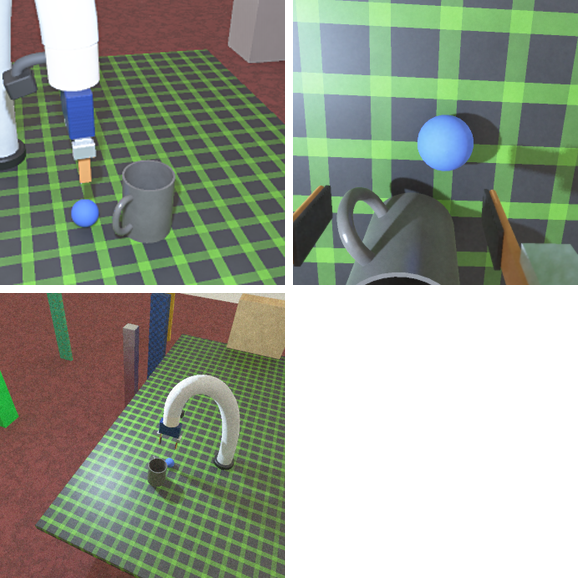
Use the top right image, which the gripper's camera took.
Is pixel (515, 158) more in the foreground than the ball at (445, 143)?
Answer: no
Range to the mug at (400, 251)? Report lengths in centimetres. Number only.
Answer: 18.9
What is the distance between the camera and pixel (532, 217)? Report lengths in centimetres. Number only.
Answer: 27.2
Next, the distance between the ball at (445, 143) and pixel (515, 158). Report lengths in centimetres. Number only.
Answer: 7.9
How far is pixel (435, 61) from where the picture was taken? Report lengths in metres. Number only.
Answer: 0.232
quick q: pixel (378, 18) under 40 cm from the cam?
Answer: yes
